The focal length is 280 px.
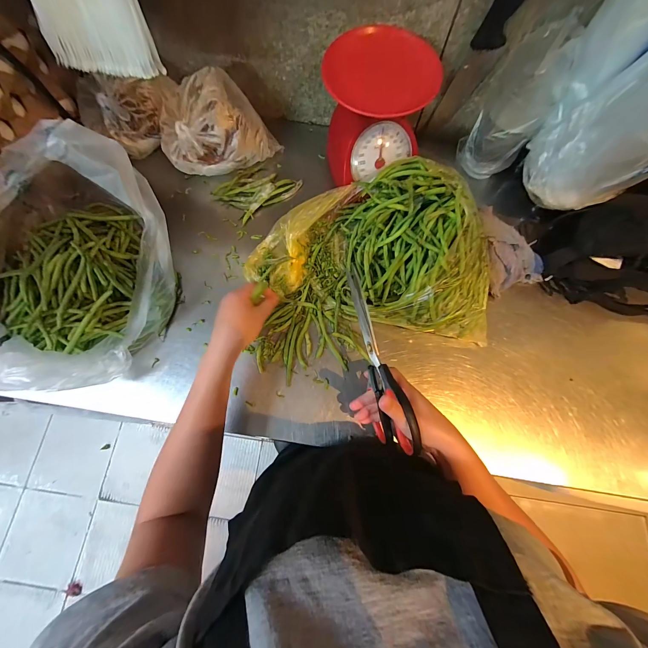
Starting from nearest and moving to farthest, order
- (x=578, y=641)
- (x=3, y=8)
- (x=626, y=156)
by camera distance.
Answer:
(x=578, y=641) → (x=626, y=156) → (x=3, y=8)

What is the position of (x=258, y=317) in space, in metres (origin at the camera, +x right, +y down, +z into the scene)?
(-0.087, -0.009, 0.374)

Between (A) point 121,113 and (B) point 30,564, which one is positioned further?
(B) point 30,564

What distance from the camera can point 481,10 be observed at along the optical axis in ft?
1.265

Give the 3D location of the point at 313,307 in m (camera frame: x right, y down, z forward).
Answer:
(-0.017, -0.026, 0.450)

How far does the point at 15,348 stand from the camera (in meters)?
0.339

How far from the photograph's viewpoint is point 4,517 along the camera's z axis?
112.8 centimetres

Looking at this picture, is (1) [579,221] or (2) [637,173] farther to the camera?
(1) [579,221]

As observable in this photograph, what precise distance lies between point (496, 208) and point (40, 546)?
1.948 metres

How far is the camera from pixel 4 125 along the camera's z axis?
1.428 ft

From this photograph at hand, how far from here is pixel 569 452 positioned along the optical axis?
41.3cm

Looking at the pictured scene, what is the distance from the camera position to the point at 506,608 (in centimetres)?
15.9

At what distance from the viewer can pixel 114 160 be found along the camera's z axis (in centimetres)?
34.4

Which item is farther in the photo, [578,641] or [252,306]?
[252,306]

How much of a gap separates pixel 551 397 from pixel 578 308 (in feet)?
0.539

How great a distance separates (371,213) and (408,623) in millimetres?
425

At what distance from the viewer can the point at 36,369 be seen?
33.6cm

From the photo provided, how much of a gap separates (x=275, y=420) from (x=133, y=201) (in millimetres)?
352

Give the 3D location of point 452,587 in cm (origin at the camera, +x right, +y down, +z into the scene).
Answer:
(8.1, 16.5, 17.8)

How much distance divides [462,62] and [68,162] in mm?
572

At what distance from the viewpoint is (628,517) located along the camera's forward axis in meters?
1.205

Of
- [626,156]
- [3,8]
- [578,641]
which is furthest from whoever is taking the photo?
[3,8]

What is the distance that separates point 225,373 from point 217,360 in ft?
0.058
